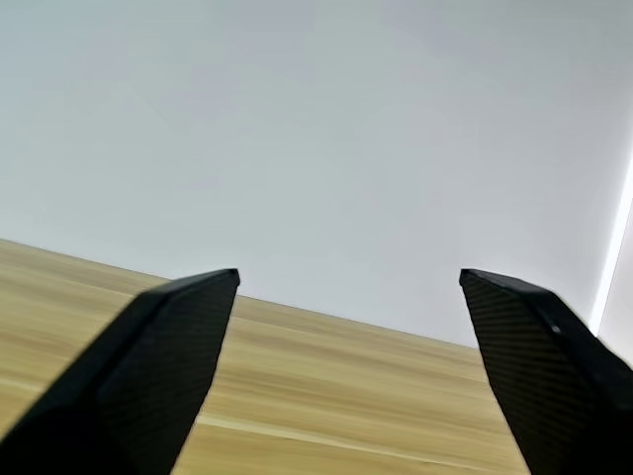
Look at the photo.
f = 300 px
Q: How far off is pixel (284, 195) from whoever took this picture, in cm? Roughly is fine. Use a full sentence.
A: The distance from the camera to pixel (284, 195) comes out to 54 cm.
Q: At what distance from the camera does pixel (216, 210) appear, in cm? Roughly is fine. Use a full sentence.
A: The range from the camera to pixel (216, 210) is 54 cm.
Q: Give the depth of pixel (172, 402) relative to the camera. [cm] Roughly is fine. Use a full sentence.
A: Looking through the camera, pixel (172, 402) is about 6 cm away.
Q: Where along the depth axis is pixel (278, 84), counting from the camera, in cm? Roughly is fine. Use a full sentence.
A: In camera coordinates, pixel (278, 84) has a depth of 51 cm.
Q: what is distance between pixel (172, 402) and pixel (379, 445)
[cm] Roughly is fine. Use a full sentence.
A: From pixel (172, 402) to pixel (379, 445) it is 27 cm.
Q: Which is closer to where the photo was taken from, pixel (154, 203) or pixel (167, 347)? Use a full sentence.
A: Depth-wise, of pixel (154, 203) and pixel (167, 347), the nearer is pixel (167, 347).
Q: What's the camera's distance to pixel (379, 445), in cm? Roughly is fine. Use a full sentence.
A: Pixel (379, 445) has a depth from the camera of 28 cm.
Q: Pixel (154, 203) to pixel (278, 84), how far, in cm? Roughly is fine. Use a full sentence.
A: The segment joining pixel (154, 203) and pixel (278, 84) has a length of 30 cm.
